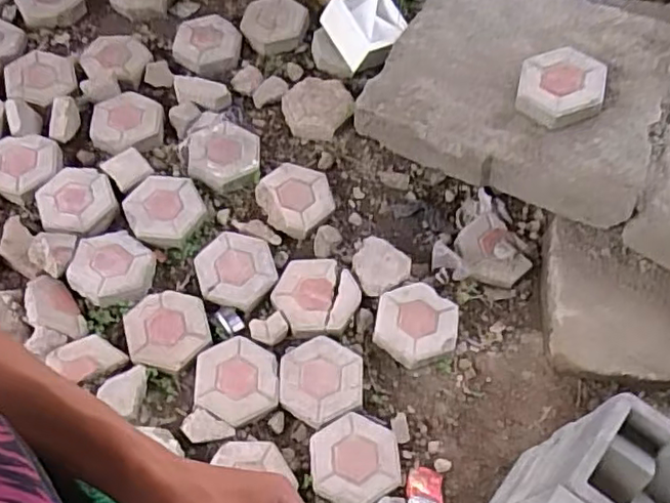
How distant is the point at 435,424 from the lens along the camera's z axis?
1480 mm

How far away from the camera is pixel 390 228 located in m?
1.721

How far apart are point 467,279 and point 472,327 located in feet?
0.416

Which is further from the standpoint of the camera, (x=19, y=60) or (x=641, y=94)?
(x=19, y=60)

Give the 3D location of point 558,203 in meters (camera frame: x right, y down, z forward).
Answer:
(0.558, -0.112, 1.656)

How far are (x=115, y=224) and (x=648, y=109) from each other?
1.334 metres

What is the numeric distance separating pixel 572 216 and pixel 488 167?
9.50 inches

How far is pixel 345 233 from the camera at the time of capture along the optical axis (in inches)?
68.14

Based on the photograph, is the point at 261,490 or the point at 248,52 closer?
the point at 261,490

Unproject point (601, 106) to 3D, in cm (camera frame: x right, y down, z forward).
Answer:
(62.1, -33.1, 157.1)

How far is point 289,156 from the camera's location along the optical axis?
5.984 feet

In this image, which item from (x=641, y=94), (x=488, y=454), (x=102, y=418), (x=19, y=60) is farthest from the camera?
(x=19, y=60)

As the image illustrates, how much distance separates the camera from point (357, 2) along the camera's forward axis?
191.1cm

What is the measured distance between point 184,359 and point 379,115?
809mm

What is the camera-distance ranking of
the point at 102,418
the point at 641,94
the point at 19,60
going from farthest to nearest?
the point at 19,60 → the point at 641,94 → the point at 102,418

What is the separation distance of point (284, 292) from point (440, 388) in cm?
44.5

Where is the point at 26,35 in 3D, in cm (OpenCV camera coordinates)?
(-92.2, -63.4, 189.8)

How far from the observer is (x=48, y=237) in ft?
5.023

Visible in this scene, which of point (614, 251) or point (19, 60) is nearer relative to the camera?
point (614, 251)

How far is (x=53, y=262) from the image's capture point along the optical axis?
151.0 cm

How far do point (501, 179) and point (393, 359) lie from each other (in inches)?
21.53

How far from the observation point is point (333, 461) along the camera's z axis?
138.0cm

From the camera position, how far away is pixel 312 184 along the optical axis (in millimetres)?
1701
